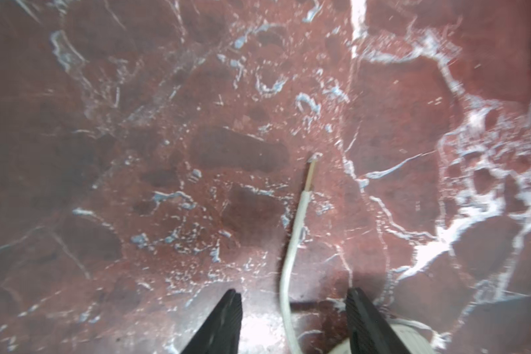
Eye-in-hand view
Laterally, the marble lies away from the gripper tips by 7 cm to the left.
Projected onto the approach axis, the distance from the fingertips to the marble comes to 6 cm.
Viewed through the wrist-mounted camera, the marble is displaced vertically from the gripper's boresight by 7 cm up.
